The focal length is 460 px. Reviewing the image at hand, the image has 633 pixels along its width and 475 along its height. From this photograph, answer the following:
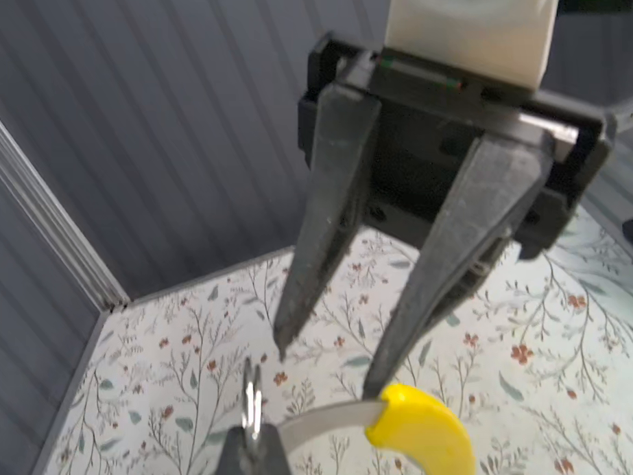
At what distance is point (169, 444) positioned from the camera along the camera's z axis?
21.23 inches

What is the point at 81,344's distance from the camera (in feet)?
2.468

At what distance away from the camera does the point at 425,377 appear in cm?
49.6

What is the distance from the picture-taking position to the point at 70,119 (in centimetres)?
64.4

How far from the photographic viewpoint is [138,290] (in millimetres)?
845

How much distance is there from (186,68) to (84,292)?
0.430 meters

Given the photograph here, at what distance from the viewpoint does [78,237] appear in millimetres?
755

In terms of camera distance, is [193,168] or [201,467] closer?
[201,467]

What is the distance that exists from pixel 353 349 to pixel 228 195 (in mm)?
317

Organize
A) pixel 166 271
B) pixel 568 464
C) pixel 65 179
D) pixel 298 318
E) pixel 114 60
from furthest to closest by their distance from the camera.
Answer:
pixel 166 271, pixel 65 179, pixel 114 60, pixel 568 464, pixel 298 318

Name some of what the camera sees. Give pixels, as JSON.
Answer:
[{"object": "keyring", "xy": [325, 416]}, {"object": "yellow tag", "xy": [431, 453]}]

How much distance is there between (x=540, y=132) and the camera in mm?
151

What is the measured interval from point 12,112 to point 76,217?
0.623 ft

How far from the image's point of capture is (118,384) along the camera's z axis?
2.096 ft

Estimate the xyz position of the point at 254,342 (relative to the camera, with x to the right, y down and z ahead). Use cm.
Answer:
(-8.5, 12.5, 60.9)

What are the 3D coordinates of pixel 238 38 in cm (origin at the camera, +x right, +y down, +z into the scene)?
(-10.7, -25.2, 59.7)

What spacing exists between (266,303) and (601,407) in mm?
380

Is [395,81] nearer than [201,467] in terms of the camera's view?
Yes
